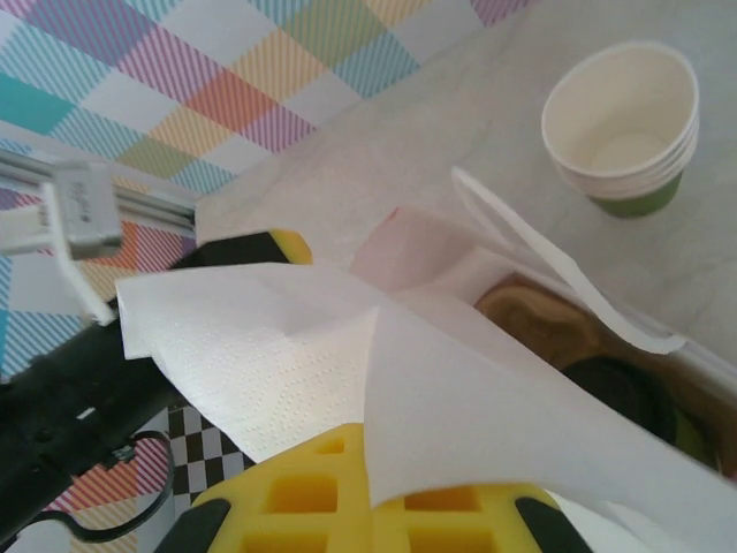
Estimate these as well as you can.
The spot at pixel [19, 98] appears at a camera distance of 533mm.
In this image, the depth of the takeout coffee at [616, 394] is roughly 282mm.
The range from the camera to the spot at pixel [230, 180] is 769mm.
